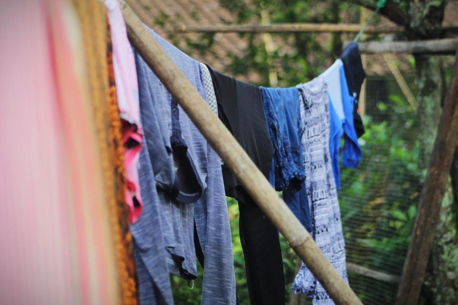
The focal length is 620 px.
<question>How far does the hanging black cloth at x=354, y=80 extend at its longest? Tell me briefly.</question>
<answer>It measures roughly 1.5 feet.</answer>
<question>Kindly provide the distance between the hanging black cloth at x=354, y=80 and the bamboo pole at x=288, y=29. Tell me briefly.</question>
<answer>They're about 1.7 feet apart.</answer>
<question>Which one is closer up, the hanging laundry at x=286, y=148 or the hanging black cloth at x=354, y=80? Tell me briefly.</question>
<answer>The hanging laundry is closest.</answer>
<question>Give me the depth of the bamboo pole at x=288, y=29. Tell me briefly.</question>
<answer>Depth: 11.0 feet.</answer>
